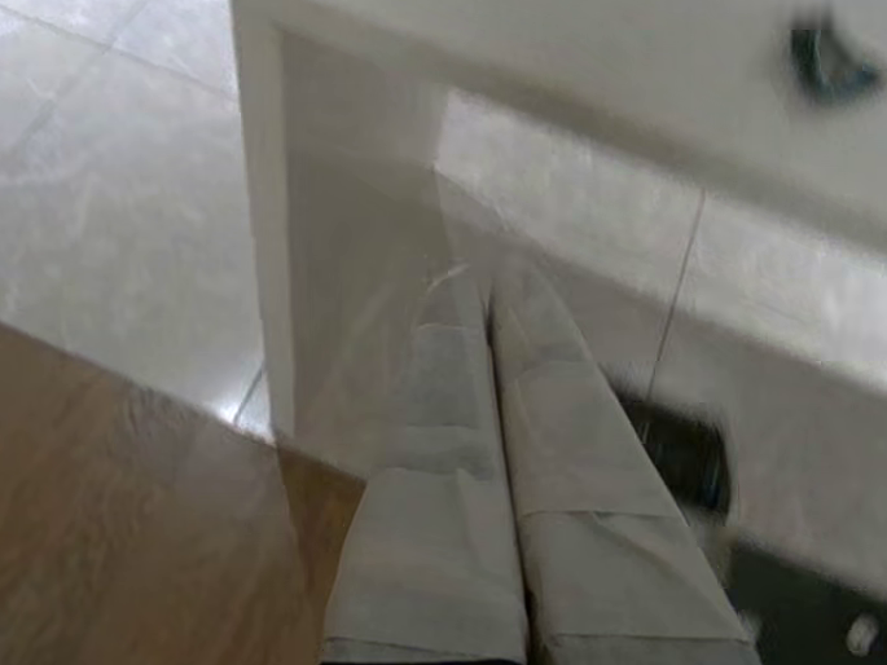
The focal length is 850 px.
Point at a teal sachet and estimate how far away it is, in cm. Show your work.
Pixel: (829, 66)
Endpoints: (791, 21), (857, 98)
Apparent size = √((857 − 791)² + (98 − 21)²) = 101 px
True size ≈ 7.5 cm
Depth = focal length × true size ÷ apparent size = 850 × 7.5 ÷ 101 = 63.1 cm
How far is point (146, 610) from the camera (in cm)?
123.7
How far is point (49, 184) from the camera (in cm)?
157.4
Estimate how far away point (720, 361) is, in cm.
147.6
